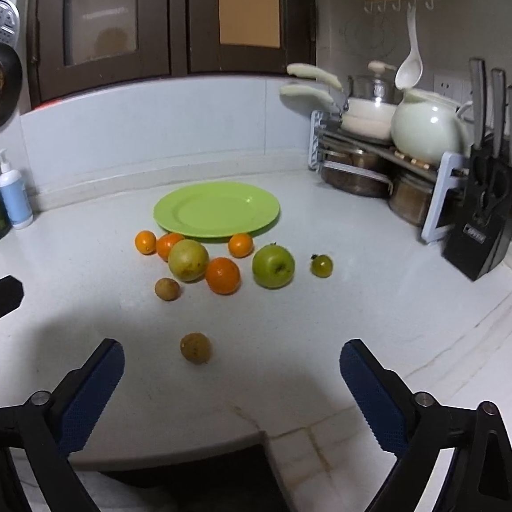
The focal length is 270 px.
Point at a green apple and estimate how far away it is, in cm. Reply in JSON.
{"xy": [272, 265], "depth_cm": 29.9}
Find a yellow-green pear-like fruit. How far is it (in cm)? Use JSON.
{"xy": [188, 259], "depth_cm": 31.2}
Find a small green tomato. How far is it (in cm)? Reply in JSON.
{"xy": [321, 264], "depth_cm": 32.7}
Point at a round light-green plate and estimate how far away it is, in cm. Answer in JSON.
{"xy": [217, 210], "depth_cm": 48.9}
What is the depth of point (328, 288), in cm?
32.2
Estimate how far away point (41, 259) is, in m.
0.381
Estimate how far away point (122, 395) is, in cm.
20.7
